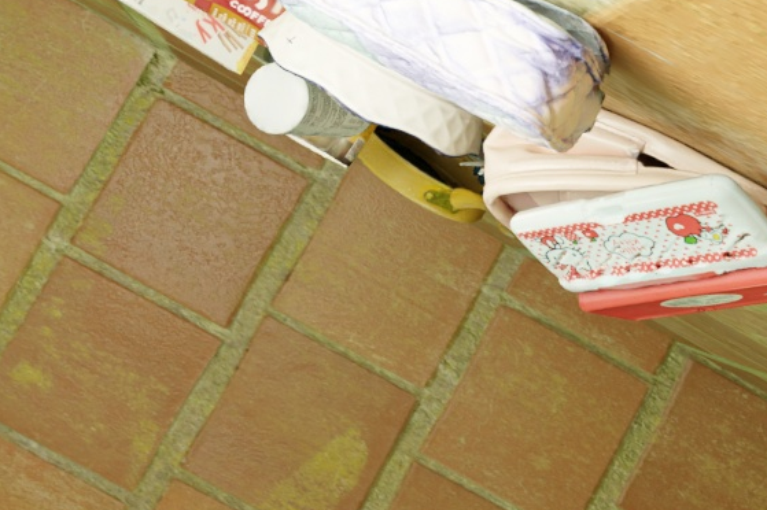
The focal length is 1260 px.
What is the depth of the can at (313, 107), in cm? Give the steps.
Edge pixels: (249, 77), (362, 132)
Physical span: about 10.7 cm
Span in the image = sqrt((362 - 249)^2 + (132 - 77)^2) = 126 px
Distance = focal length * physical span / span in the image = 1260 * 10.7 / 126 = 107.0 cm
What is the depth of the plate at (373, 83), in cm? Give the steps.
Edge pixels: (263, 30), (479, 151)
Physical span: about 20.3 cm
Span in the image = sqrt((479 - 263)^2 + (151 - 30)^2) = 248 px
Distance = focal length * physical span / span in the image = 1260 * 20.3 / 248 = 103.1 cm
